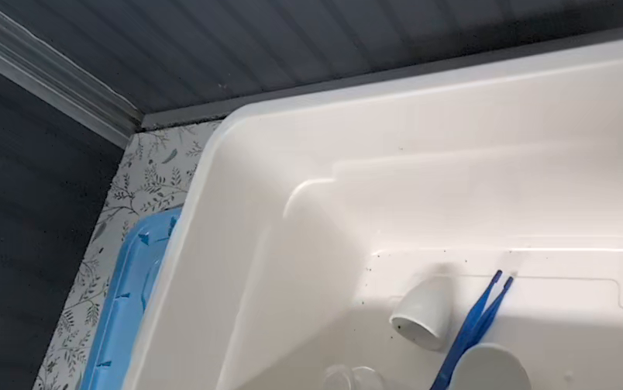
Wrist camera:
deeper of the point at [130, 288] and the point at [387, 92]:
point at [130, 288]
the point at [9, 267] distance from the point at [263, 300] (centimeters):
50.0
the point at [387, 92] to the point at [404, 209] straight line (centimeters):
12.2
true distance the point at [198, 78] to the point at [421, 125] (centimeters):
49.1
